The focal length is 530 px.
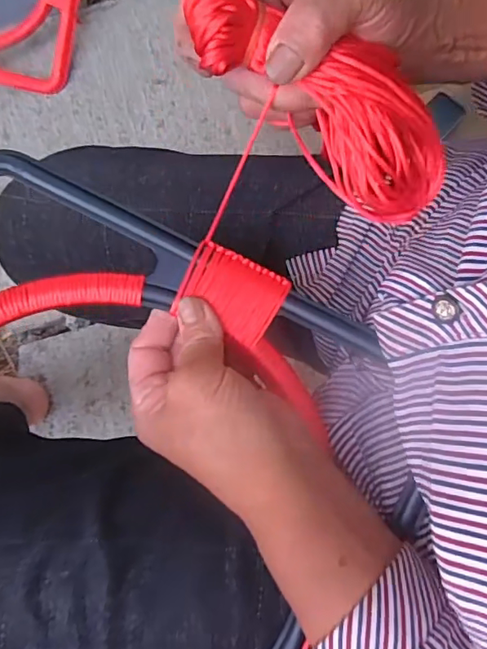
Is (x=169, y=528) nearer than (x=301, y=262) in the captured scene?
Yes

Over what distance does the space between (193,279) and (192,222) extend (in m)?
0.08

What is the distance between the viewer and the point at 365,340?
12.23 inches

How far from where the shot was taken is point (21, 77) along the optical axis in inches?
30.99

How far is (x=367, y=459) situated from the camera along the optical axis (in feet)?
1.07

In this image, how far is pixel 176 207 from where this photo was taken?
385 millimetres

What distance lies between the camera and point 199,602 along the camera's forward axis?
0.30 meters

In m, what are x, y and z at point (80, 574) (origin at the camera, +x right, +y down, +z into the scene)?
(-0.084, 0.128, 0.302)

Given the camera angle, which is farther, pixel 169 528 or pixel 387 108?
pixel 169 528

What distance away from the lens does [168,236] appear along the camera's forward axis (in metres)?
0.32

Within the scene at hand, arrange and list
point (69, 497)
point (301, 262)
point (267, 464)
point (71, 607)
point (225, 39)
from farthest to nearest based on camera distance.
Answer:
point (301, 262) → point (69, 497) → point (71, 607) → point (267, 464) → point (225, 39)

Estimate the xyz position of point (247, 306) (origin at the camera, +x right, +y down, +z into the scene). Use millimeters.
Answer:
(4, -13, 315)

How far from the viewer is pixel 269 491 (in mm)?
262

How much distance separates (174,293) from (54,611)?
6.81 inches

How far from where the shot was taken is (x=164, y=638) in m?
0.30

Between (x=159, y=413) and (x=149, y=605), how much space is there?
10.0 cm

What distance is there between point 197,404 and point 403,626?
0.14 metres

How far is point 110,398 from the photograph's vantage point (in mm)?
755

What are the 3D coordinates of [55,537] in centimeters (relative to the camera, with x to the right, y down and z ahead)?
(-10.0, 11.2, 31.0)

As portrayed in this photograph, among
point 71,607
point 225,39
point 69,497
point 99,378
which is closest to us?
point 225,39

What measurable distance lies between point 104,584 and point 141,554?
2.2cm

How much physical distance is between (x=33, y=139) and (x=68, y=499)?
0.64m

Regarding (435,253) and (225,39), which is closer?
(225,39)
